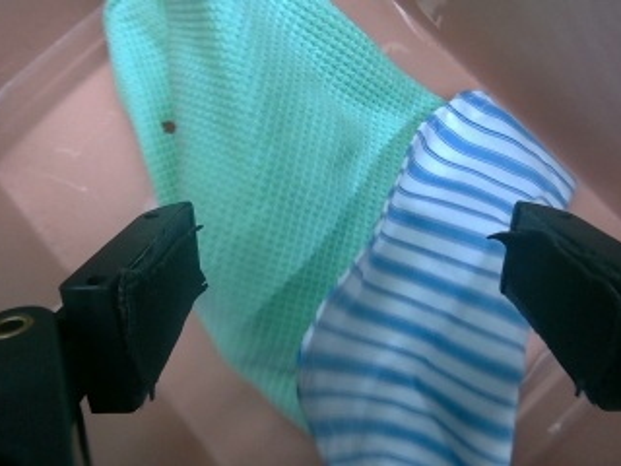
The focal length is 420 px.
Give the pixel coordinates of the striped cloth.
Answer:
[435, 329]

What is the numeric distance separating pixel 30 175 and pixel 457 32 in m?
0.18

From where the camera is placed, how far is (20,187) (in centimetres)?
17.9

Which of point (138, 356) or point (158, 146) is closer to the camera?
point (138, 356)

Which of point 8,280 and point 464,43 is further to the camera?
point 464,43

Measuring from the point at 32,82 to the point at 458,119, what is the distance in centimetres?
17.9

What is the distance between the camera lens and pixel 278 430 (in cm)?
15.9

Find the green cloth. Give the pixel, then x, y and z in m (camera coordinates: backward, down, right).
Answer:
(270, 166), at (-0.149, -0.024, -0.014)

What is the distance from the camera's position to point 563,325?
0.08 meters

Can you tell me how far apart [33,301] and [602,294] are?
0.16 metres

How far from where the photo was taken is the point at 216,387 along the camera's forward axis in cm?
16.2

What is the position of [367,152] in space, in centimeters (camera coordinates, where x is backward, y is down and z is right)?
(-15.9, -3.0, 2.2)

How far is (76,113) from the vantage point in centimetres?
18.2

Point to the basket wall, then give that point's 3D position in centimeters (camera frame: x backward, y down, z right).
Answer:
(590, 88), at (-13.7, -4.9, 9.4)

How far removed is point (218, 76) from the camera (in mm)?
150

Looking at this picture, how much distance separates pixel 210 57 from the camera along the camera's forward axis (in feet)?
0.49

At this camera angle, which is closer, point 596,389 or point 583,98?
point 596,389

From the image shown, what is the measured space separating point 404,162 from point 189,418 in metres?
0.13

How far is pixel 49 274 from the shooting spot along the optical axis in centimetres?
16.3

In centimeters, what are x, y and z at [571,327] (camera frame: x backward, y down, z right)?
(-7.7, 1.8, 4.9)
